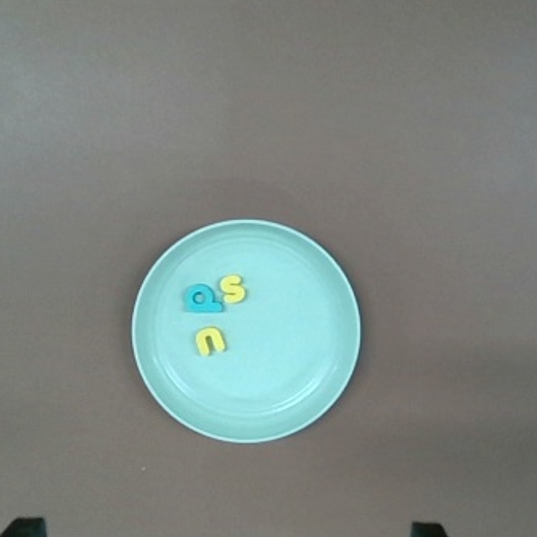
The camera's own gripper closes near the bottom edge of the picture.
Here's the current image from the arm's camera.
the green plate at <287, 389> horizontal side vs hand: Right
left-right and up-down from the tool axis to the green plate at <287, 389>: 2.6 centimeters right; 5.8 centimeters down
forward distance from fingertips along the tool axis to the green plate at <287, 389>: 39.8 centimeters
